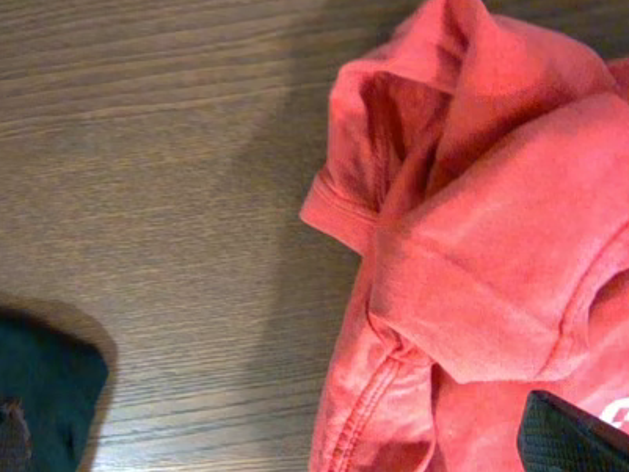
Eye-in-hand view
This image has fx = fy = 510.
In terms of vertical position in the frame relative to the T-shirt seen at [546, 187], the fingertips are further down.
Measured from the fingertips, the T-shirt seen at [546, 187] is 0.13 meters away.
